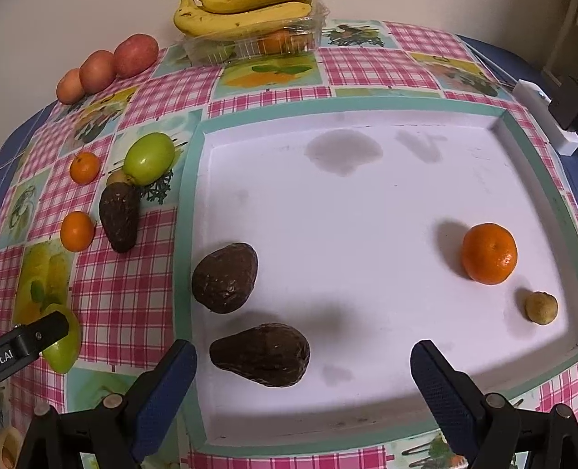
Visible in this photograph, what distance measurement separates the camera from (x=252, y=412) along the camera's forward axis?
0.14m

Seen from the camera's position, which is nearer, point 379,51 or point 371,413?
point 371,413

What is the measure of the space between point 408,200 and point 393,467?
177 millimetres

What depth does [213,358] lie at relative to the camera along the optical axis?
135mm

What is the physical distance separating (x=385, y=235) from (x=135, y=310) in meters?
0.18

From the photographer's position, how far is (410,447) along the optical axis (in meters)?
0.11

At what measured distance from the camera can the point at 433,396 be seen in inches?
3.00

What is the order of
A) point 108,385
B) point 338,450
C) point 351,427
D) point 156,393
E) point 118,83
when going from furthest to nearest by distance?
point 118,83 → point 108,385 → point 351,427 → point 338,450 → point 156,393

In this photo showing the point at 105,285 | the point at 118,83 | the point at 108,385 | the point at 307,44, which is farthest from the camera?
the point at 118,83

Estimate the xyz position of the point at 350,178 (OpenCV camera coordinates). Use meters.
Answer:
(0.044, -0.042, 0.198)

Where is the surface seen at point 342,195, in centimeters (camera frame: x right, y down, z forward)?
(3.7, -2.8, 19.2)

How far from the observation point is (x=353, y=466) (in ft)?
0.37

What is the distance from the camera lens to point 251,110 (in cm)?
20.5

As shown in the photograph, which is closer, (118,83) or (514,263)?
(514,263)

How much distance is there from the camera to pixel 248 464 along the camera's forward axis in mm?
120

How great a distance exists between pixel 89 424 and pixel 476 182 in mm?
268

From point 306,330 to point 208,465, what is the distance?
0.11m

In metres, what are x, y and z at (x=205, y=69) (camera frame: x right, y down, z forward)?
(-0.112, -0.222, 0.312)

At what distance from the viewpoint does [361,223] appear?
0.592ft

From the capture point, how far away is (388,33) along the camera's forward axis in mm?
327

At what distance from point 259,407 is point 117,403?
0.316 ft

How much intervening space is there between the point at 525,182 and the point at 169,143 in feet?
1.04

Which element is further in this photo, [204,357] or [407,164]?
[407,164]
